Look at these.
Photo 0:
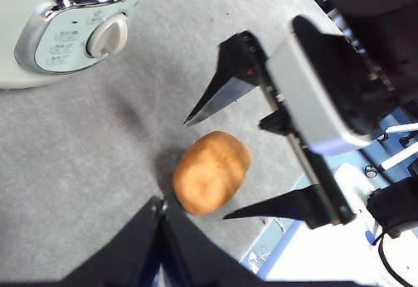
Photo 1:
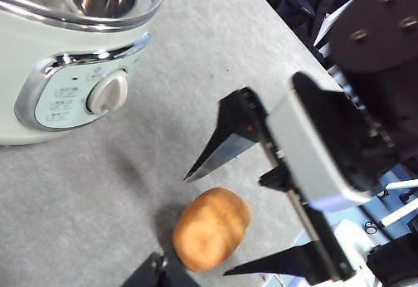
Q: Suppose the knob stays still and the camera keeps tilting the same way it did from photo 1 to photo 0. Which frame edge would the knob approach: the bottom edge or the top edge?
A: the top edge
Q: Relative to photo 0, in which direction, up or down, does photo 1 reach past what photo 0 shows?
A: up
